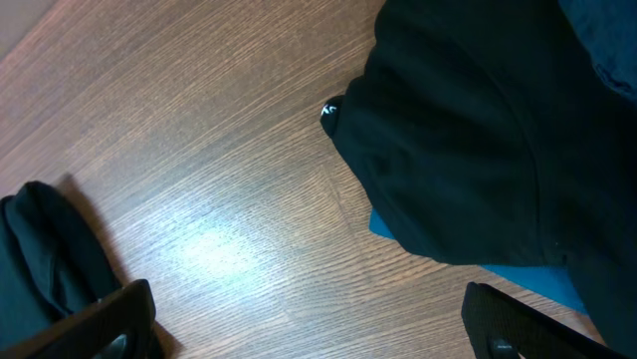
> how far to strafe and how far to raise or lower to aim at the black garment at (479, 128)
(in cm)
Shift 10 centimetres right and 2 centimetres up.
> You're trying to reach the cloth at (542, 279). Move left or right?
Right, I think.
> What's the along-axis gap between the gripper tips and the cloth at (542, 279)? (in cm)
About 8 centimetres along the axis.
> so is the black fabric at (56, 273) left of the tool tip or what
Yes.
> If I'm looking through this camera, how far away is the black garment at (479, 128)? (in cm)
About 19 centimetres.
